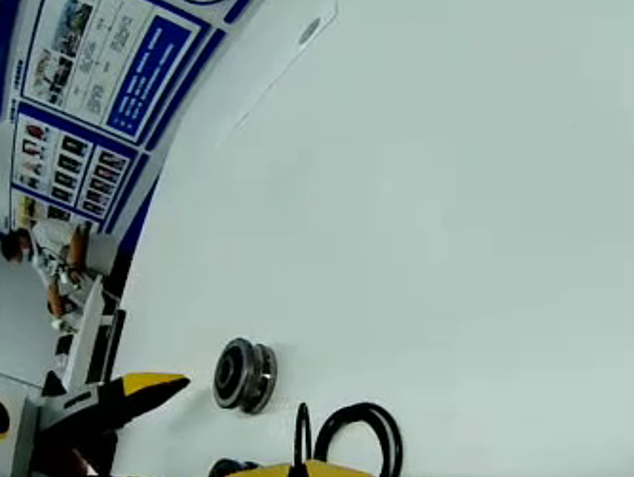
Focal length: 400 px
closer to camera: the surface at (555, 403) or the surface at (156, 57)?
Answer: surface at (555, 403)
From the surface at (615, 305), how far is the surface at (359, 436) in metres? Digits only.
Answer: 0.105
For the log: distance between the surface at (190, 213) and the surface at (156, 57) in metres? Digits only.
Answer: 2.109
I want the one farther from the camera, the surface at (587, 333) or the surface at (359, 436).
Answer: surface at (359, 436)
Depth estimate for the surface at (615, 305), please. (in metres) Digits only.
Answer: 0.087
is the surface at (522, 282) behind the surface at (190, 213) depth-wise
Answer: no
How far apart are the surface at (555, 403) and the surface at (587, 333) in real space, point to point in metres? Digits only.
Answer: 0.021
